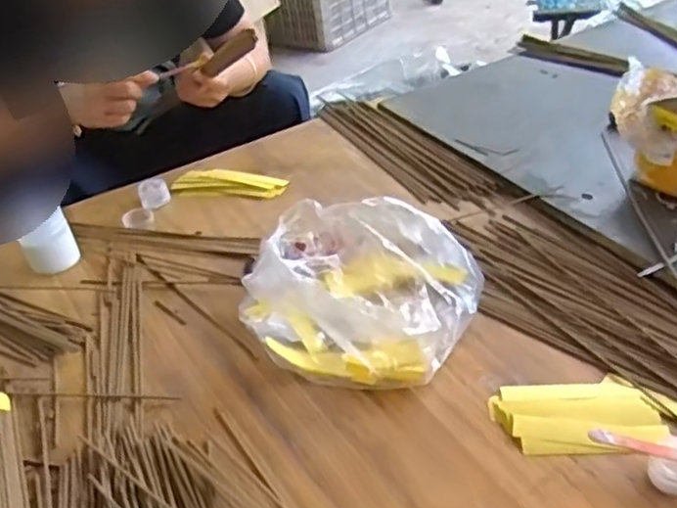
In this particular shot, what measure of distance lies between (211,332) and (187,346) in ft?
0.090

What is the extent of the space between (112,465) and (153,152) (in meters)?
0.738

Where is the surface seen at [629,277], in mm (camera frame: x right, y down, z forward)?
(281, 23, 645)

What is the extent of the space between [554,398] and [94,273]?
50.7 centimetres

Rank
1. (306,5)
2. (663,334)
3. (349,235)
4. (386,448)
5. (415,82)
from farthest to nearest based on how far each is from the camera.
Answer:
(306,5), (415,82), (349,235), (663,334), (386,448)

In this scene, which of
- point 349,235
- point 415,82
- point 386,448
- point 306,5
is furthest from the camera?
point 306,5

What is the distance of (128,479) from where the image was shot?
520 mm

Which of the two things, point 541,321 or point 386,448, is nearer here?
point 386,448

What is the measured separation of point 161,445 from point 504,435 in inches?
10.87

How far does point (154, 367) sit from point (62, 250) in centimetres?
22.3

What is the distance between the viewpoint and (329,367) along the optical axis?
59.5 centimetres

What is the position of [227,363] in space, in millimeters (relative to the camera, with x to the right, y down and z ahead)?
(-103, 102, 630)

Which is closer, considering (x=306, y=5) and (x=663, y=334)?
(x=663, y=334)

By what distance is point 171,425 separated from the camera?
22.34 inches

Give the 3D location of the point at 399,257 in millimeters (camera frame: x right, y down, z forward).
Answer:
(58, 4, 644)

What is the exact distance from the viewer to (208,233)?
81.8 cm

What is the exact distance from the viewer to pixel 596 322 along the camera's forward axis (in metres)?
0.609

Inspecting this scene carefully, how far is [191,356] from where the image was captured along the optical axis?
643mm

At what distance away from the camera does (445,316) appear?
0.612 meters

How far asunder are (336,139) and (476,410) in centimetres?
51.2

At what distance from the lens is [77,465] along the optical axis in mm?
543

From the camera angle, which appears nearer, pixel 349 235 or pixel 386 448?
pixel 386 448

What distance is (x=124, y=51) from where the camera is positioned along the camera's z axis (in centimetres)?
93.1
